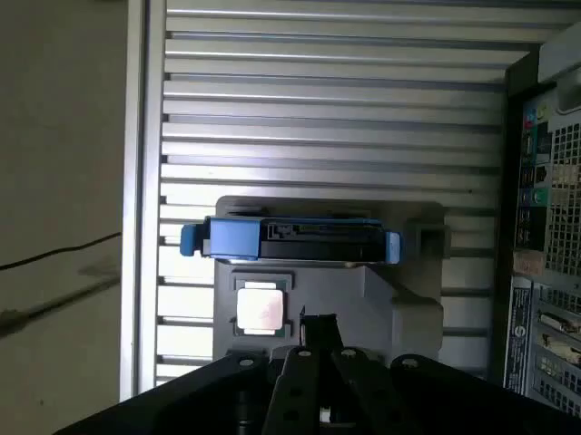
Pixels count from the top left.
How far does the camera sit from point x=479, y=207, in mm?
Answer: 365 mm
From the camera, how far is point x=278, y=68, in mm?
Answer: 356 mm
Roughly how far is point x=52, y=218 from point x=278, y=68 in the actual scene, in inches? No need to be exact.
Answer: 44 in
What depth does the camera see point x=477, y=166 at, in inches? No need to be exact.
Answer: 14 in
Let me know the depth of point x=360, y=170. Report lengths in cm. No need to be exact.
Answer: 36 cm
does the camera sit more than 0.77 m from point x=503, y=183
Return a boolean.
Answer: false
